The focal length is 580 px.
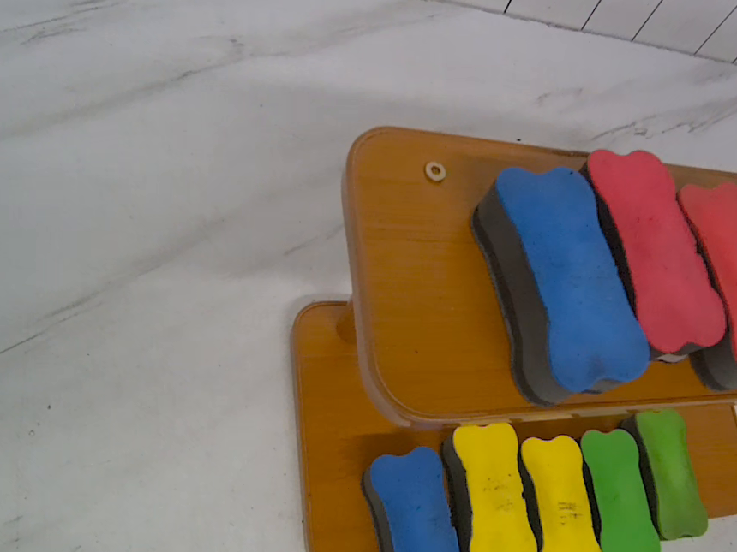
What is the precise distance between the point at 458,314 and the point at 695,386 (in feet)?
0.31

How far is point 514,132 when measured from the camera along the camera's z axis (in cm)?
43.0

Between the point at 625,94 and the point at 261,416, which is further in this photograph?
the point at 625,94

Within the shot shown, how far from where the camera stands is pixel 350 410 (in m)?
0.30

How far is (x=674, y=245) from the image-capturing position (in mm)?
193

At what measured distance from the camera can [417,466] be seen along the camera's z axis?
0.27m

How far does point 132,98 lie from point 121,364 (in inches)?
5.80

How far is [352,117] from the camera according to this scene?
39.2 centimetres

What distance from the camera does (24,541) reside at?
24.4 centimetres

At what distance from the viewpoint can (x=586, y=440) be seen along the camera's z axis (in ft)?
0.99

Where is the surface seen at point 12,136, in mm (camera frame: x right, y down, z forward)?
(-178, -63, 323)

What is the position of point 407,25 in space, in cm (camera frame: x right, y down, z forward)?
(3.1, -16.5, 44.4)

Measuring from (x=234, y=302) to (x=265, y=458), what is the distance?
80 mm

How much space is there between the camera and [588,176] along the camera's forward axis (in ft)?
0.65

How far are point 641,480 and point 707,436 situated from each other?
8.8cm

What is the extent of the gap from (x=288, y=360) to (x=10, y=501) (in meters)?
0.13

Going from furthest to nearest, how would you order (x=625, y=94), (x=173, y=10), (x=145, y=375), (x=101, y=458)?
(x=625, y=94)
(x=173, y=10)
(x=145, y=375)
(x=101, y=458)

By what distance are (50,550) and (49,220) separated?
149mm

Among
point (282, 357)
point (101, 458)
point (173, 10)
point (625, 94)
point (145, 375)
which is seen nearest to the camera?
point (101, 458)

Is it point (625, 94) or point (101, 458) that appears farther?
point (625, 94)

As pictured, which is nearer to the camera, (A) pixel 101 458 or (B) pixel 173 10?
(A) pixel 101 458

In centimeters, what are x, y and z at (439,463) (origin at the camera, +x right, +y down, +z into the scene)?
(3.6, 8.8, 27.5)

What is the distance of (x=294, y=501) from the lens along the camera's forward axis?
10.93 inches
